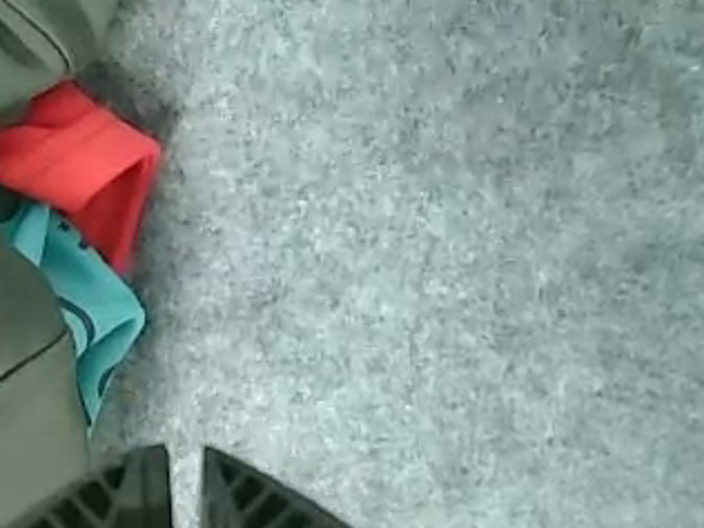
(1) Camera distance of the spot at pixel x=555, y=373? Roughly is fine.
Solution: Close to 255 millimetres.
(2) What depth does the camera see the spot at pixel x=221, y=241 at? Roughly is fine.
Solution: 250 millimetres from the camera.
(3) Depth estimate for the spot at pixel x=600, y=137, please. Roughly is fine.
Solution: 250 millimetres, roughly.
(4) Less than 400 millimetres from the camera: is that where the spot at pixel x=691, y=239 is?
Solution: yes
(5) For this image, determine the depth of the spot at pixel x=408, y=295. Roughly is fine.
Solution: It's 252 millimetres away.
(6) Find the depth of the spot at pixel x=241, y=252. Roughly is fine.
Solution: About 250 millimetres from the camera.
